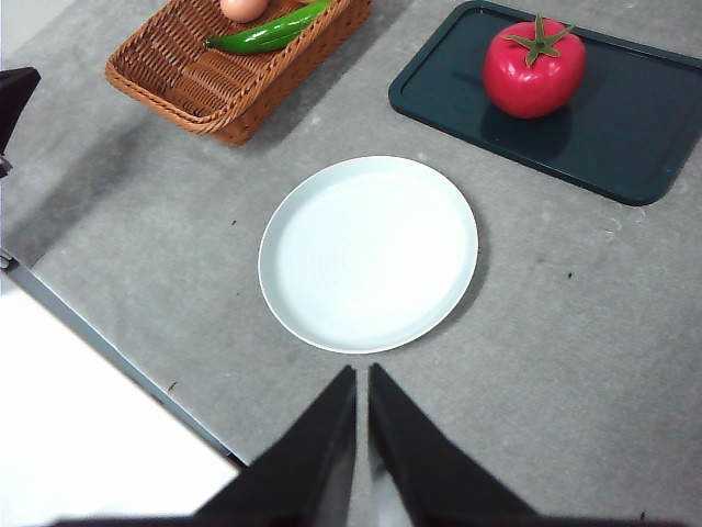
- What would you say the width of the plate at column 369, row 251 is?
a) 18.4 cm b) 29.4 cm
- a) 18.4 cm
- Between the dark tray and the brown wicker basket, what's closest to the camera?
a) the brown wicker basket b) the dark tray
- b) the dark tray
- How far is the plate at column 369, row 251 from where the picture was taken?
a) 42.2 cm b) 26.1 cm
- a) 42.2 cm
